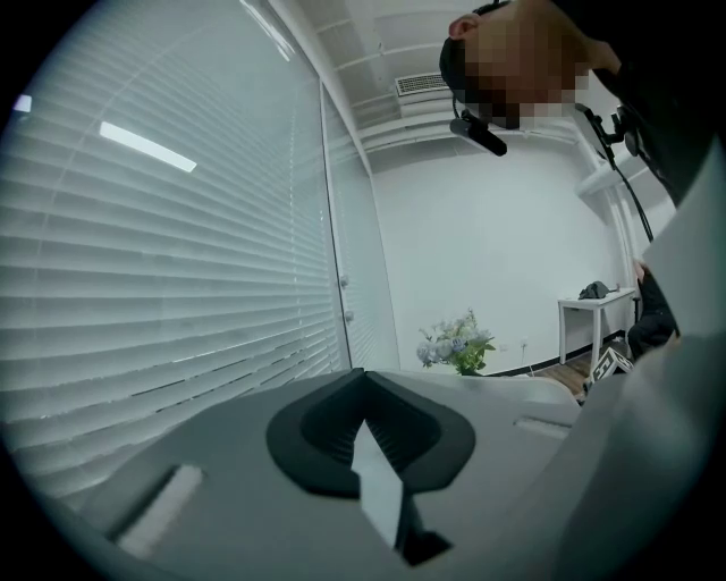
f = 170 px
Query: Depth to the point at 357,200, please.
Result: around 0.96 m
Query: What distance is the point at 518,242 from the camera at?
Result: around 1.45 m
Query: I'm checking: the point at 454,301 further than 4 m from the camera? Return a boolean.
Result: false
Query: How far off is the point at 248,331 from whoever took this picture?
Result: around 0.22 m
